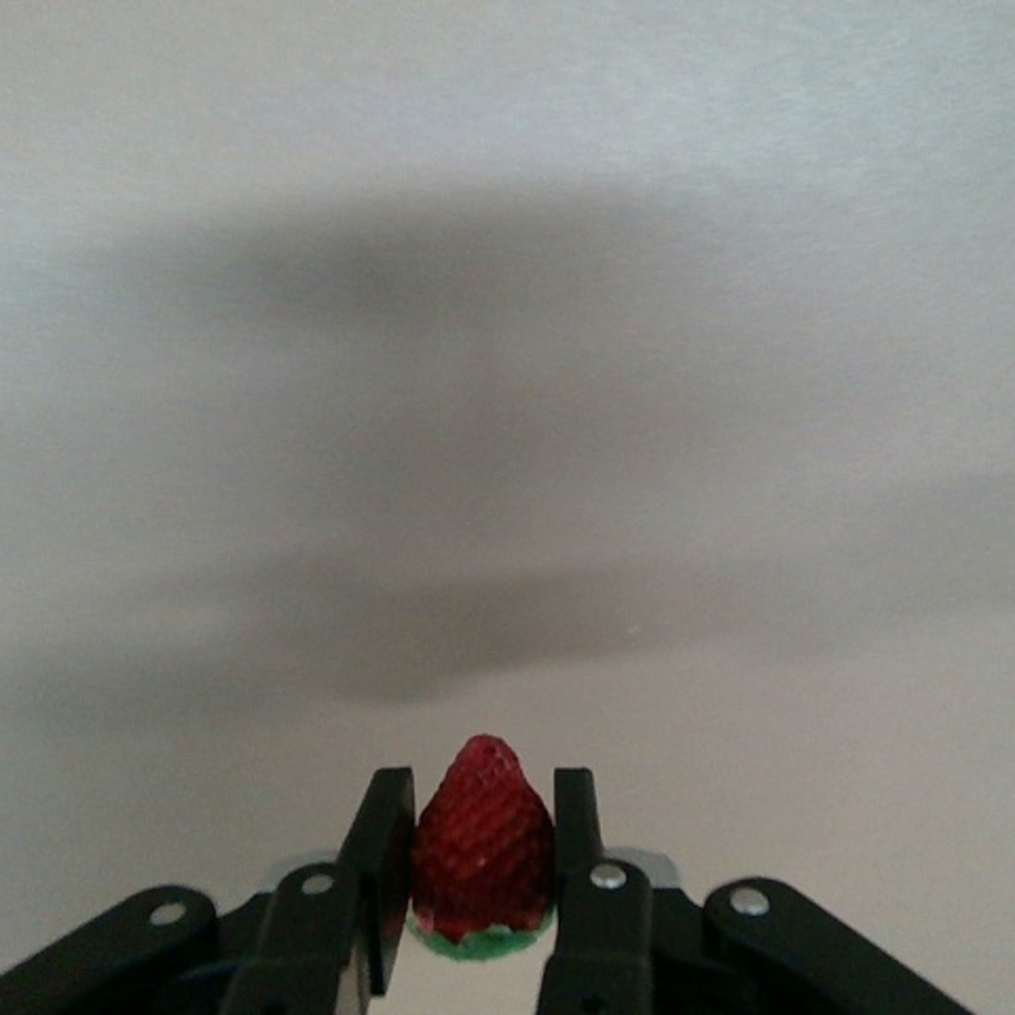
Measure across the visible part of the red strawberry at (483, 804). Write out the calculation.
True size ≈ 3.4 cm
Opposite edges: (483, 736), (483, 929)
Size in the image = 929 − 736 = 193 px
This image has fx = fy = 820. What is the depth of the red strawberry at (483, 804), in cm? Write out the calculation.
Depth = focal length × true size ÷ size in the image = 820 × 3.4 ÷ 193 = 14.4 cm
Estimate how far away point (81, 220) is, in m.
0.210
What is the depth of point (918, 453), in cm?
22.1
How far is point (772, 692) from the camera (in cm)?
25.2
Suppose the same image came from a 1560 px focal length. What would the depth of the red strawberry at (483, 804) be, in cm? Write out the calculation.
Depth = focal length × true size ÷ size in the image = 1560 × 3.4 ÷ 193 = 27.5 cm
